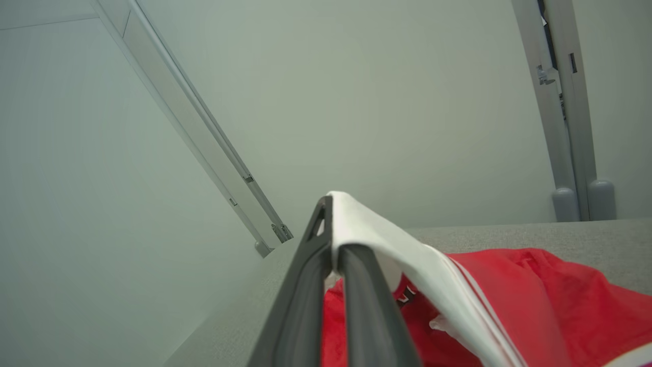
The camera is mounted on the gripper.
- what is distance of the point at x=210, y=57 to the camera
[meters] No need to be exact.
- 0.74 meters
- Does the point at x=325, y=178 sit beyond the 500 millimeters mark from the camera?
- Yes
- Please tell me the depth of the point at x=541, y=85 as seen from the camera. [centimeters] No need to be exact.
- 42 centimeters
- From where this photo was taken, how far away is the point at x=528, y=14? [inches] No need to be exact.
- 15 inches
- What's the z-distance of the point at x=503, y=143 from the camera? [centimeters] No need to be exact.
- 49 centimeters
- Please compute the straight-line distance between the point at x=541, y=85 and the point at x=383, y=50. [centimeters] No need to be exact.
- 29 centimeters
